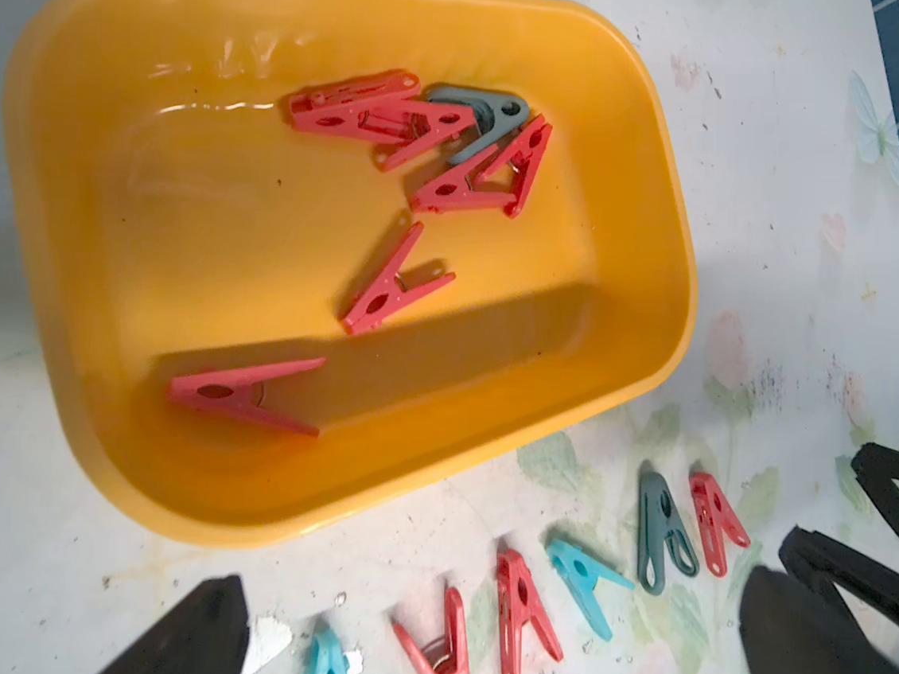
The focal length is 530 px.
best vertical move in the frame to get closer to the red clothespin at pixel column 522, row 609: down
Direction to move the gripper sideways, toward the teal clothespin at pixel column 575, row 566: right.
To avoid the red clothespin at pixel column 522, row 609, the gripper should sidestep left.
